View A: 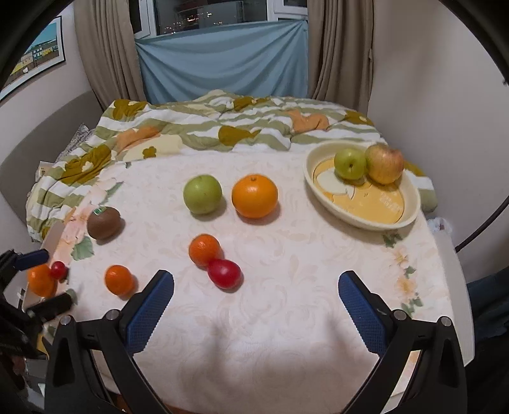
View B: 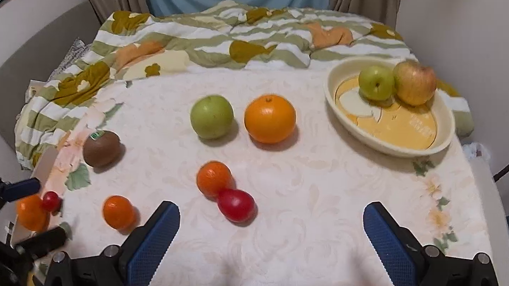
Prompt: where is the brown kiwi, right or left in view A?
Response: left

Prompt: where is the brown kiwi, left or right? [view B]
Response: left

